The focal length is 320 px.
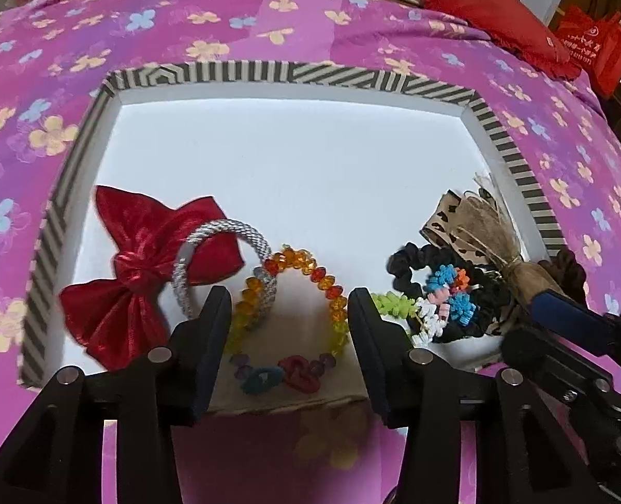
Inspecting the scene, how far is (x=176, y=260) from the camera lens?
5.62 inches

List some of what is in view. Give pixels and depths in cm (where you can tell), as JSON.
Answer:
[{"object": "red bow", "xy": [132, 276], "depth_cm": 13.4}, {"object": "red cushion", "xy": [494, 12], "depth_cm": 46.6}, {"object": "silver bangle", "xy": [189, 265]}, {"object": "amber beaded bracelet", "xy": [292, 296]}]

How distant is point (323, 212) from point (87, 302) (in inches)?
5.60

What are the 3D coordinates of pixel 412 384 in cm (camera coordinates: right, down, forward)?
(2.7, 3.5, 7.6)

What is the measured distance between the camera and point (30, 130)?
0.181 meters

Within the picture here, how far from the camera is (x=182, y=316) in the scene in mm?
151

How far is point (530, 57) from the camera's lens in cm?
45.3

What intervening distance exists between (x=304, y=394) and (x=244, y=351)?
0.036 metres

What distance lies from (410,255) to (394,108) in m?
0.152

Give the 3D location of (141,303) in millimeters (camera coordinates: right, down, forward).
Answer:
(-79, 26, 134)

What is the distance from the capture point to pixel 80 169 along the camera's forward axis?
156mm

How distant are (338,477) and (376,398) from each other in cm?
8.9

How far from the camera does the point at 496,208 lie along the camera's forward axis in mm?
181

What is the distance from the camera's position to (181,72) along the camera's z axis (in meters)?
0.199

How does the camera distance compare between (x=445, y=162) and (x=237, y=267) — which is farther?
(x=445, y=162)

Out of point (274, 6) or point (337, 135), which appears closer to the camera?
point (337, 135)

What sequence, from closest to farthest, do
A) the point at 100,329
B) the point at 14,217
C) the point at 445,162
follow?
1. the point at 100,329
2. the point at 14,217
3. the point at 445,162

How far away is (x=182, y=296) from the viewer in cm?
14.2
